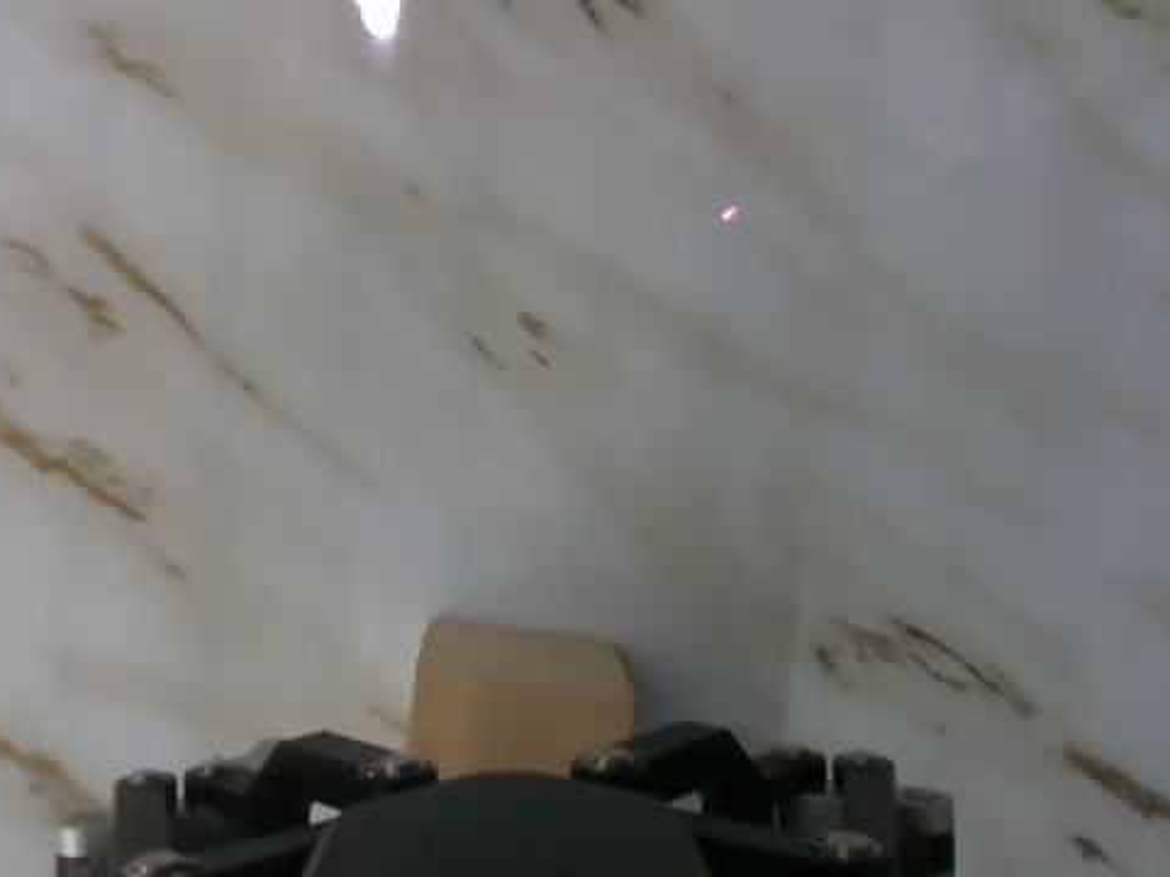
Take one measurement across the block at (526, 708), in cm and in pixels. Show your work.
Real size ~ 5.9 cm
Opposite edges: (415, 695), (633, 722)
Size in pixels = sqrt((633 - 415)**2 + (722 - 695)**2) = 220 px
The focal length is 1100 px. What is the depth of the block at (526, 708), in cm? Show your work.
Depth = focal length * real size / size in pixels = 1100 * 5.9 / 220 = 29.5 cm
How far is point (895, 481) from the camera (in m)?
0.35
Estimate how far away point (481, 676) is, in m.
0.30
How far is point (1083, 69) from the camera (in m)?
0.35
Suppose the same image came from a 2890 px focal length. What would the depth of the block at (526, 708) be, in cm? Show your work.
Depth = focal length * real size / size in pixels = 2890 * 5.9 / 220 = 77.5 cm
